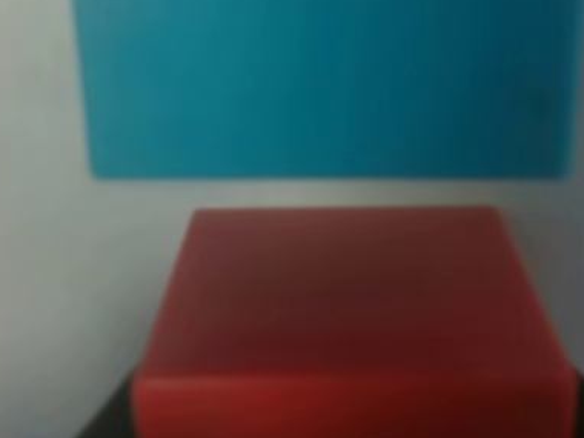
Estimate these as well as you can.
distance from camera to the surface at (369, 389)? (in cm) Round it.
around 10 centimetres

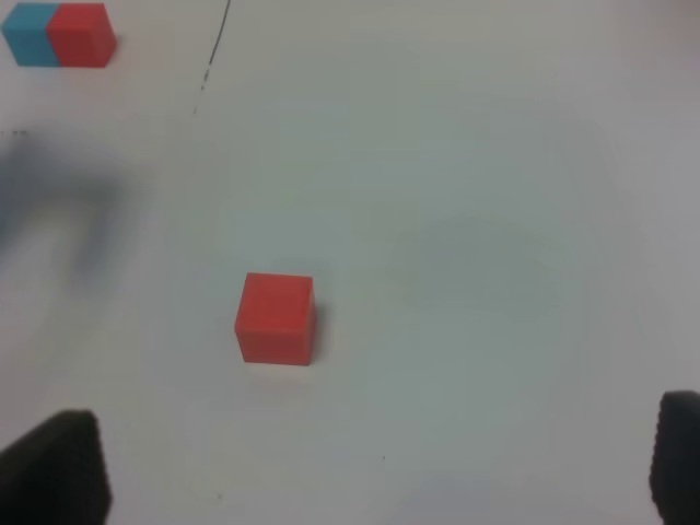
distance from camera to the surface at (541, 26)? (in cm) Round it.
around 58 centimetres

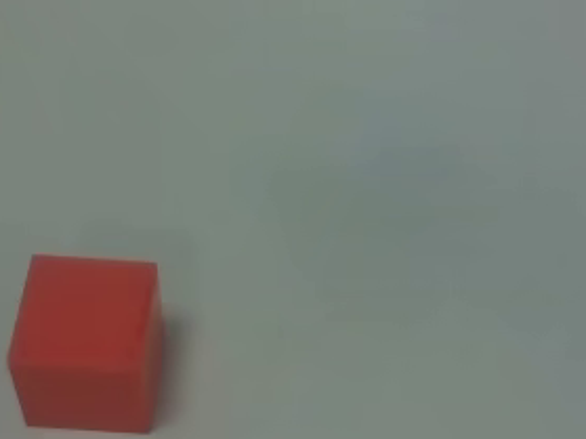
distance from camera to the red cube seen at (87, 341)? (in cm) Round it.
around 32 centimetres

